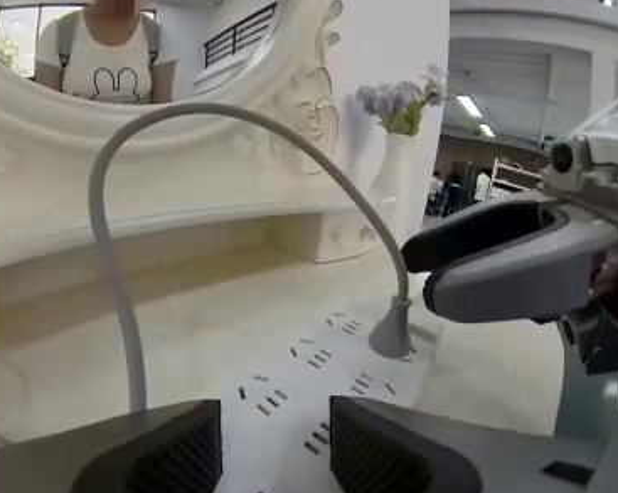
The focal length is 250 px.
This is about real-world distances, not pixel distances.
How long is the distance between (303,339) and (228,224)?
218 millimetres

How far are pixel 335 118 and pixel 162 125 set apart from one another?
0.982 feet

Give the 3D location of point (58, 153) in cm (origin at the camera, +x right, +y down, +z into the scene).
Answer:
(-23.8, -9.7, 17.1)

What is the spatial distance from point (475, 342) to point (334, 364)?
0.497 feet

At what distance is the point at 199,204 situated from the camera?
0.21m

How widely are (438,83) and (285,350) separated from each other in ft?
1.67

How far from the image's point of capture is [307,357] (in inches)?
6.77

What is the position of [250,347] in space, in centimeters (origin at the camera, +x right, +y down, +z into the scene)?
(-4.4, 7.8, 18.1)

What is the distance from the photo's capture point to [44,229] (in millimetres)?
120

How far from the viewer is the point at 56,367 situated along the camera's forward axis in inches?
4.64

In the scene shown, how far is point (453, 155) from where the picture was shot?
4.94 meters

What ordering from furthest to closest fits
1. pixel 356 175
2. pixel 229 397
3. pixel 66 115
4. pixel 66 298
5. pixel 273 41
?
pixel 356 175
pixel 273 41
pixel 66 298
pixel 66 115
pixel 229 397

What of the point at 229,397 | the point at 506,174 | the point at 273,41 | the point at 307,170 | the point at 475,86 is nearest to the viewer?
the point at 229,397

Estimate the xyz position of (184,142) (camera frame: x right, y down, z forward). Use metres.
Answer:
(-0.141, -0.124, 0.263)

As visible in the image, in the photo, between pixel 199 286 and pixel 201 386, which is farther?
pixel 199 286

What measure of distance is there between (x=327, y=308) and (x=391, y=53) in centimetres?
63.8

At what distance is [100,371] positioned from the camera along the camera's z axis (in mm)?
129

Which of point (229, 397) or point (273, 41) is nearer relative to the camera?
point (229, 397)

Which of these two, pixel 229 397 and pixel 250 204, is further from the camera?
pixel 250 204

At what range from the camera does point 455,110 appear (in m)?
4.54

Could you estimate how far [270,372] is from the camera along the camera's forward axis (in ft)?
0.50

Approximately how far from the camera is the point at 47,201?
0.18 m

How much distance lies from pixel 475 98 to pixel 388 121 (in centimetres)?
521.4
